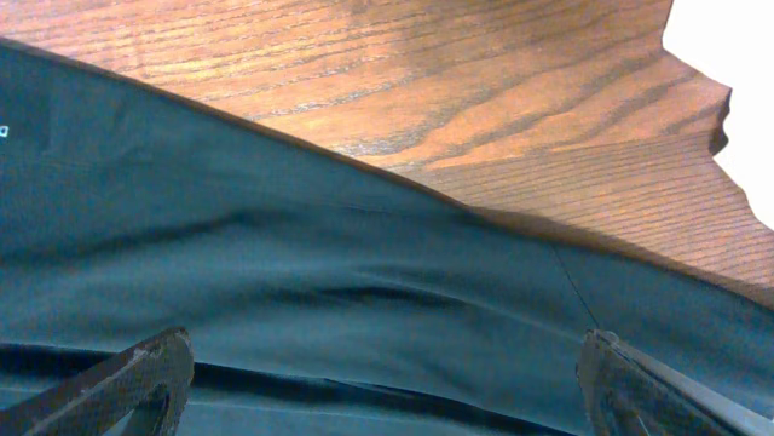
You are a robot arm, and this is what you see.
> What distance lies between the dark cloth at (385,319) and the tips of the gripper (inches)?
~6.8 inches
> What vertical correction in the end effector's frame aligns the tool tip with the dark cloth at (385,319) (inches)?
4.0 inches down
